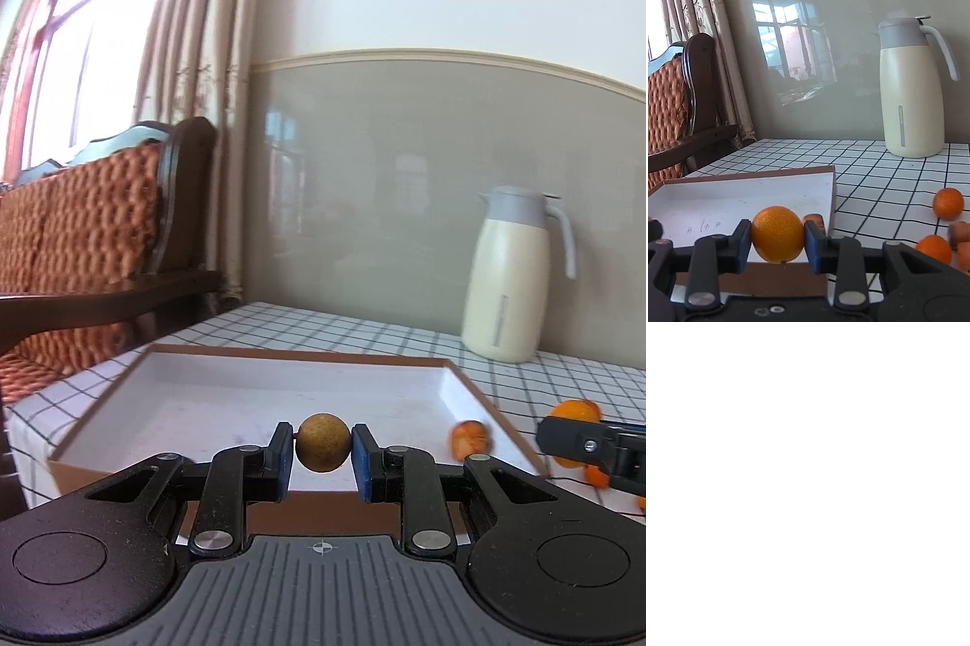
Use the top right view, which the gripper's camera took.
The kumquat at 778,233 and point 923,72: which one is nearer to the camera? kumquat at 778,233
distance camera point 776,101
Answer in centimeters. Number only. 79.5
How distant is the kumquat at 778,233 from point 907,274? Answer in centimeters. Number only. 6.9
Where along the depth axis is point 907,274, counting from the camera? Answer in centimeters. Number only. 6.7
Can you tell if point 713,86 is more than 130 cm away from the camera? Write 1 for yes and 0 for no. 0
